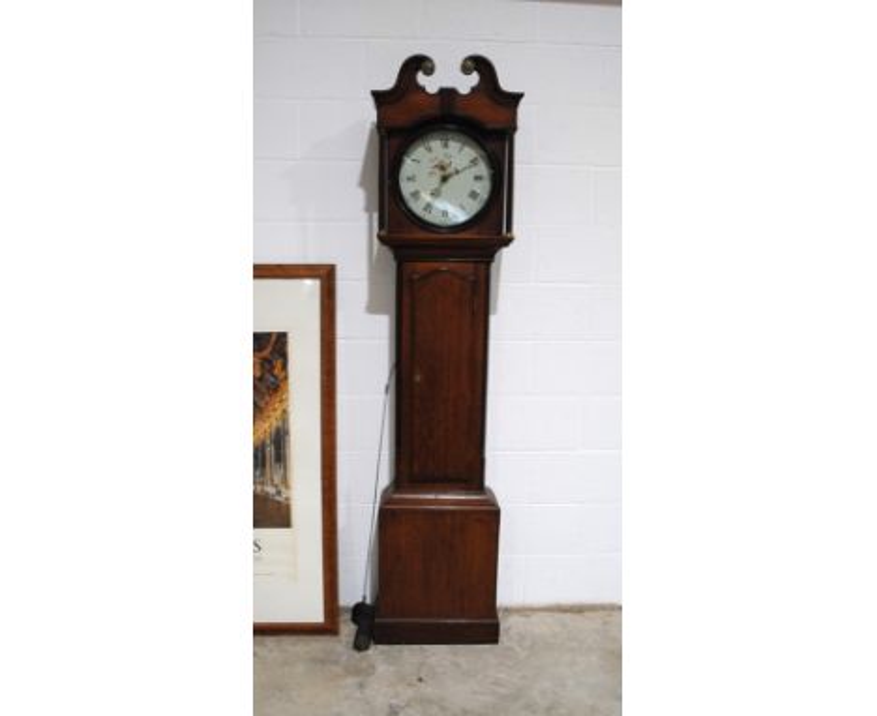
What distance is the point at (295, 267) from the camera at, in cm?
257.9
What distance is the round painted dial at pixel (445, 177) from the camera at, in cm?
234.9
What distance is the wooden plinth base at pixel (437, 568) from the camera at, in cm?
245.1
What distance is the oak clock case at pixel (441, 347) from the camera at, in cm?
240.5
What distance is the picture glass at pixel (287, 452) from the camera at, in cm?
261.4
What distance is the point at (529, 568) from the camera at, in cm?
275.4
